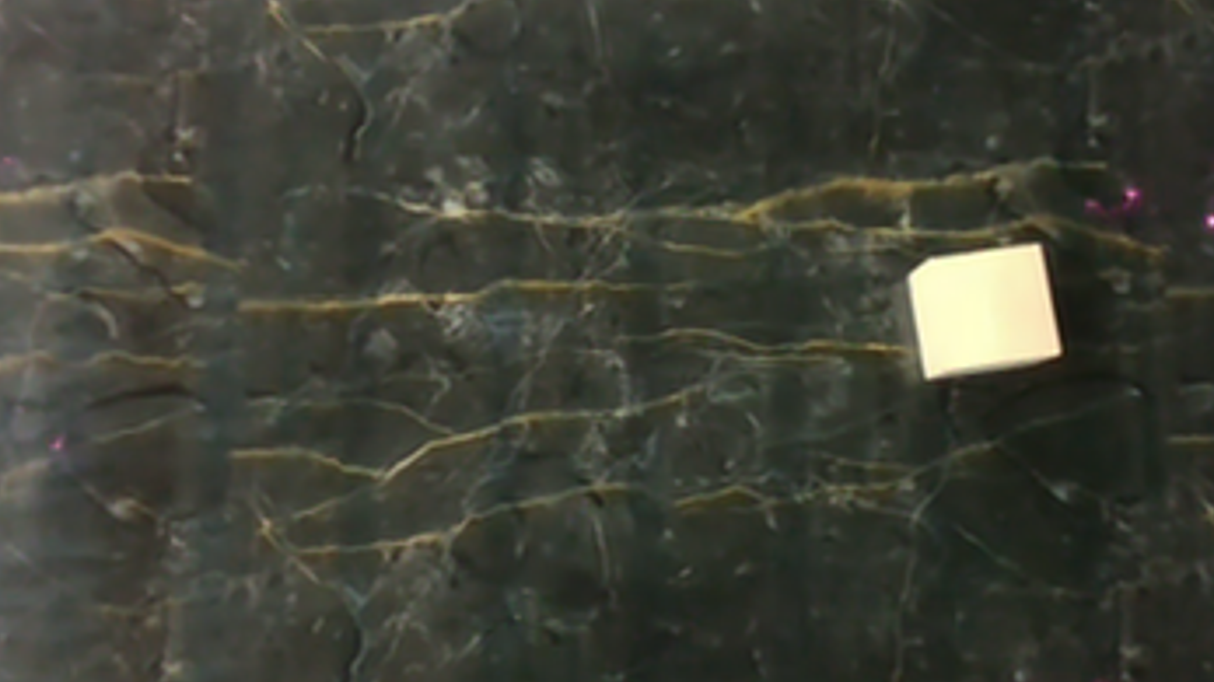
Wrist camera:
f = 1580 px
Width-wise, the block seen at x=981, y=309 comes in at 4.0 centimetres.
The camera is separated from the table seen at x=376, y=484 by 43.3 centimetres.
